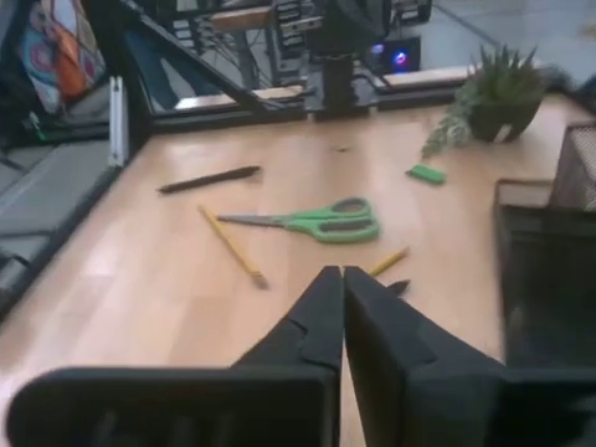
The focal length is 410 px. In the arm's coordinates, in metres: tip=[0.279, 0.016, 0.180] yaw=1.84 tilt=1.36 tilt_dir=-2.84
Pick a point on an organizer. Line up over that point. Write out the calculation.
Organizer: at (589, 248)
Where the gripper would land: below the image
Offset right in the image ≈ 0.198 m
Offset up in the image ≈ 0.179 m
Image right, in the arm's axes = (cos(yaw), sin(yaw)) = (cos(1.84), sin(1.84)) = (-0.266, 0.964)
Image up, in the arm's axes = (-sin(yaw), cos(yaw)) = (-0.964, -0.266)
Move = offset right × image right + offset up × image up = 0.198 × (-0.266, 0.964) + 0.179 × (-0.964, -0.266) = (-0.225, 0.143) m
Target = tip + move = (0.279, 0.016) + (-0.225, 0.143) = (0.054, 0.159) m
Length of the move = √((-0.225)² + 0.143²) = 0.267 m
Lined up before the move (within 0.02 m)? 0.267 ≥ 0.02, so no
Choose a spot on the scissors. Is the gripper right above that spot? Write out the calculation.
Scissors: at (311, 222)
Where the gripper would land: below the image
Offset right in the image ≈ -0.029 m
Offset up in the image ≈ 0.295 m
Image right, in the arm's axes = (cos(yaw), sin(yaw)) = (cos(1.84), sin(1.84)) = (-0.266, 0.964)
Image up, in the arm's axes = (-sin(yaw), cos(yaw)) = (-0.964, -0.266)
Move = offset right × image right + offset up × image up = -0.029 × (-0.266, 0.964) + 0.295 × (-0.964, -0.266) = (-0.277, -0.106) m
Target = tip + move = (0.279, 0.016) + (-0.277, -0.106) = (0.002, -0.090) m
Length of the move = √((-0.277)² + (-0.106)²) = 0.297 m
Lined up (within 0.02 m)? 0.297 ≥ 0.02, so no
